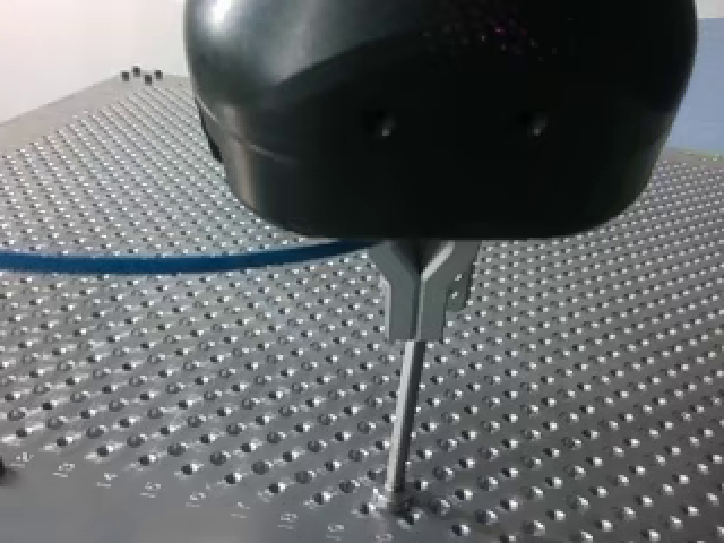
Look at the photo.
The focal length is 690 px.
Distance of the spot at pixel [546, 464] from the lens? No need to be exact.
32 cm
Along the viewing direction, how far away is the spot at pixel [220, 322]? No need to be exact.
41 cm
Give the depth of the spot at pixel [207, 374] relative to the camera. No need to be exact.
36 cm
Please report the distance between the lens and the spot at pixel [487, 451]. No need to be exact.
33 cm
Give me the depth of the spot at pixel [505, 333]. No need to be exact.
42 cm
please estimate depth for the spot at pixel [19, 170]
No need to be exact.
58 cm
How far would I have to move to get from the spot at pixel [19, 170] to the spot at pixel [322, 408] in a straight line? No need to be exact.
39 cm
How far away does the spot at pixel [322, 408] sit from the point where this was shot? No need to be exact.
35 cm
